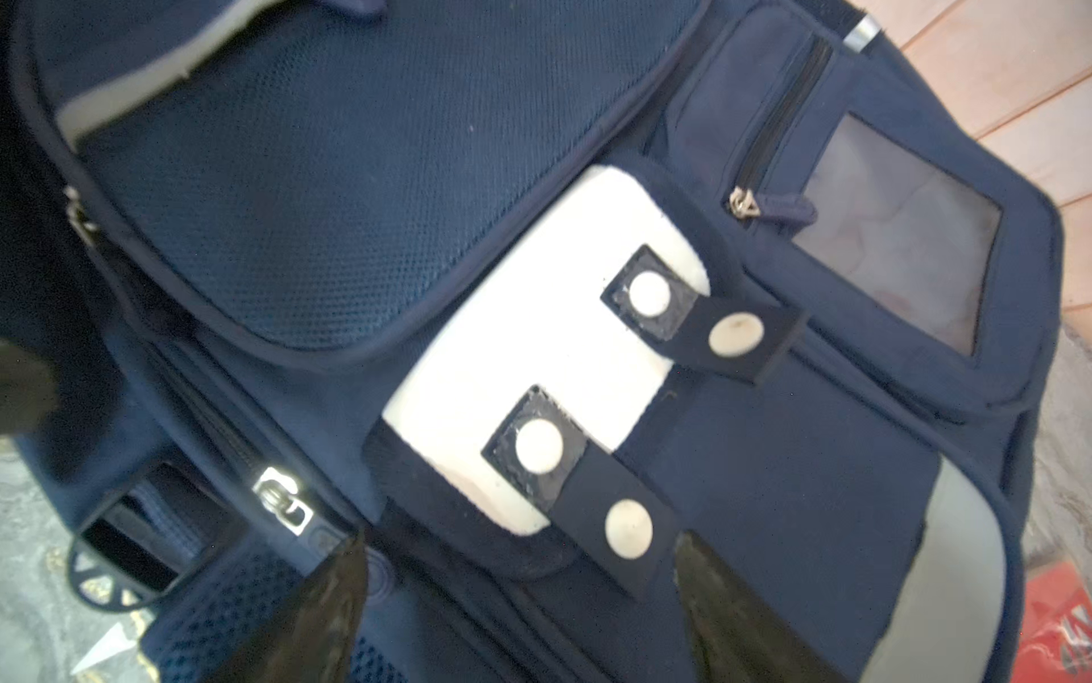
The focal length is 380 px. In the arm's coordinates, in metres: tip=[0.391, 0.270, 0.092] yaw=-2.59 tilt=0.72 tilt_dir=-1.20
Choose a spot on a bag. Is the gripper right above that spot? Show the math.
Bag: at (559, 292)
Going straight down, the gripper lands at: (507, 537)
Offset right in the picture ≈ 0.015 m
Offset up in the picture ≈ 0.067 m
Picture right, in the arm's axes = (cos(yaw), sin(yaw)) = (cos(-2.59), sin(-2.59)) = (-0.852, -0.524)
Picture up, in the arm's axes = (-sin(yaw), cos(yaw)) = (0.524, -0.852)
Move = offset right · picture right + offset up · picture up = 0.015 · (-0.852, -0.524) + 0.067 · (0.524, -0.852) = (0.022, -0.065) m
Target = tip + move = (0.391, 0.270) + (0.022, -0.065) = (0.413, 0.205) m
Length of the move = √(0.022² + (-0.065)²) = 0.069 m
Lined up (within 0.02 m)? 0.069 ≥ 0.02, so no
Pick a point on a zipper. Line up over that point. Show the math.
Zipper: at (741, 202)
Going straight down, the gripper lands at: (507, 537)
Offset right in the picture ≈ 0.088 m
Offset up in the picture ≈ 0.105 m
Picture right, in the arm's axes = (cos(yaw), sin(yaw)) = (cos(-2.59), sin(-2.59)) = (-0.852, -0.524)
Picture up, in the arm's axes = (-sin(yaw), cos(yaw)) = (0.524, -0.852)
Move = offset right · picture right + offset up · picture up = 0.088 · (-0.852, -0.524) + 0.105 · (0.524, -0.852) = (-0.020, -0.136) m
Target = tip + move = (0.391, 0.270) + (-0.020, -0.136) = (0.371, 0.134) m
Length of the move = √((-0.020)² + (-0.136)²) = 0.137 m
Lined up before the move (within 0.02 m)? 0.137 ≥ 0.02, so no
